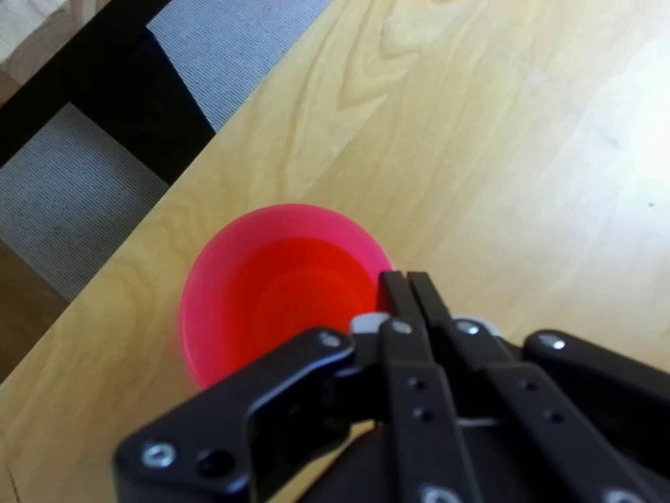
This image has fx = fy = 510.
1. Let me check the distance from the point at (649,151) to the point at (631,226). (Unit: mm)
44mm
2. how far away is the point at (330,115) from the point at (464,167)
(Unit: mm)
84mm
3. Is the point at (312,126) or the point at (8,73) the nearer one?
the point at (312,126)
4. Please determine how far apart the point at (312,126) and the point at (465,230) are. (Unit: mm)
109mm
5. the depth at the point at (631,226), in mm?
293mm
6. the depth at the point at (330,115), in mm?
306mm
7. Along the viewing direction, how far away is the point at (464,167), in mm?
300mm
